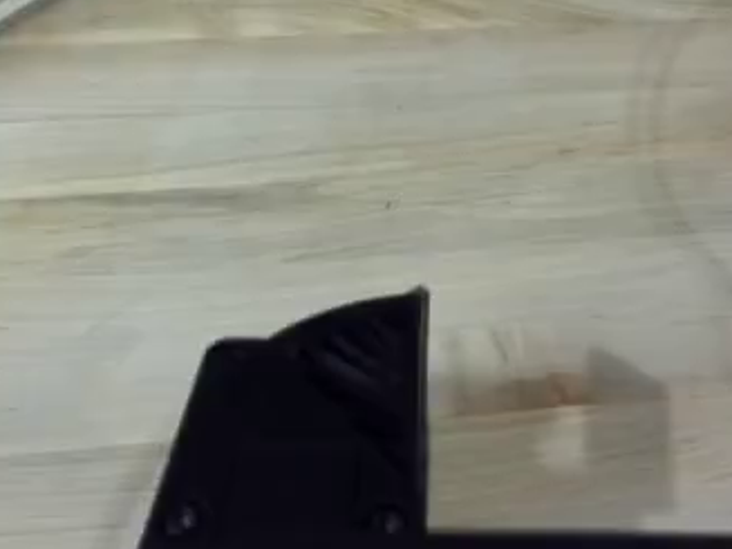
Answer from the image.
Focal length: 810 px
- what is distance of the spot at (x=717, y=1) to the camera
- Around 0.492 metres.
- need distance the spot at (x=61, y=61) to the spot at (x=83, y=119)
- Around 0.040 metres.
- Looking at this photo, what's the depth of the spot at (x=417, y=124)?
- Around 0.476 metres.
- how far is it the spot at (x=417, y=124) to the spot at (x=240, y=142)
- Around 0.103 metres.
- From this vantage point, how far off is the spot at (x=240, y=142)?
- Around 0.475 metres.
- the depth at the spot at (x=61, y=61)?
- Around 0.488 metres.
